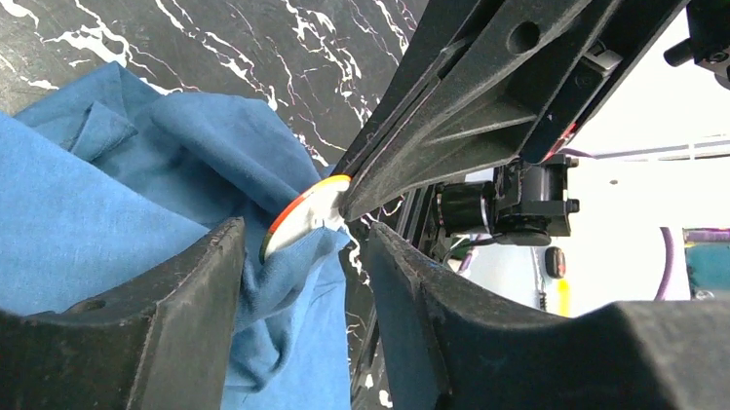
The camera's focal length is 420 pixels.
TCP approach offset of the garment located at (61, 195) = 0.5 inches
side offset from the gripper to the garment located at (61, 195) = 3.6 inches left
